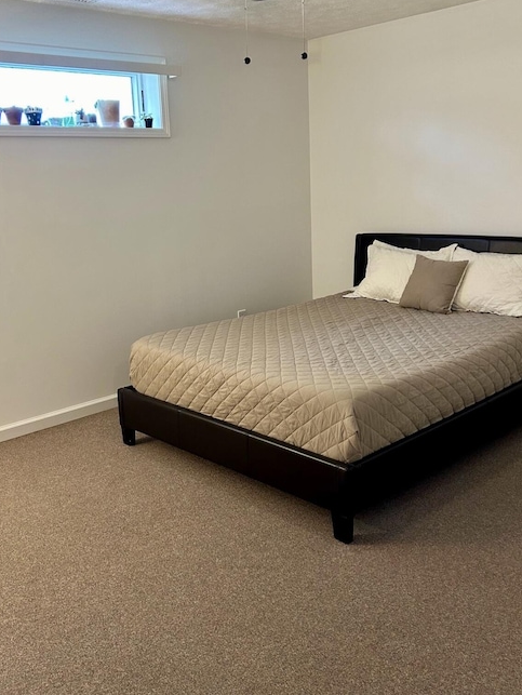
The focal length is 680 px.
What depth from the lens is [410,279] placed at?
4.51 meters

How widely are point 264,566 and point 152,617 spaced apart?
49 centimetres

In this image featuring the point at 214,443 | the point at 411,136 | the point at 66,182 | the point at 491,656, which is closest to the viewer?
the point at 491,656

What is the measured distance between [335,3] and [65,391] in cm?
296

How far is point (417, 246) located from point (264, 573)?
2926 mm

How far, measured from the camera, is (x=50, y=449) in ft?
12.8

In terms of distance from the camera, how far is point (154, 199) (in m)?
4.53

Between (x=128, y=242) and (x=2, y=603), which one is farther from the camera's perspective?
(x=128, y=242)

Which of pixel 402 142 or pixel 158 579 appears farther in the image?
pixel 402 142

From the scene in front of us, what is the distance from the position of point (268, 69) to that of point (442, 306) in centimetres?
228

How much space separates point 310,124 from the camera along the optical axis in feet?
17.9

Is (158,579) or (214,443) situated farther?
(214,443)

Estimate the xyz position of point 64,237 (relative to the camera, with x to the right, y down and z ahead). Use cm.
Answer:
(-121, -68, 411)

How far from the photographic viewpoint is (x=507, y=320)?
13.3ft

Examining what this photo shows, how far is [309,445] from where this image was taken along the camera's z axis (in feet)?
9.66

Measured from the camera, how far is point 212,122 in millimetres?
4783

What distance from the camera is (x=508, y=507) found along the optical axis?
3.12m

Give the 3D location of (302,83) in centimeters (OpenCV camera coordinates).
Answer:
(33, -211, 533)

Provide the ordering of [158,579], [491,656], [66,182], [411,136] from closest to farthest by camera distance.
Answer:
[491,656] < [158,579] < [66,182] < [411,136]

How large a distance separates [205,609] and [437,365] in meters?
1.55

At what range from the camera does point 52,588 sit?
8.62 ft

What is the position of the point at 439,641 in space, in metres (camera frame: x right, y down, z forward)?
(0.58, 0.95, 2.31)

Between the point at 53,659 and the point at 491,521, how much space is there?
1.84 m
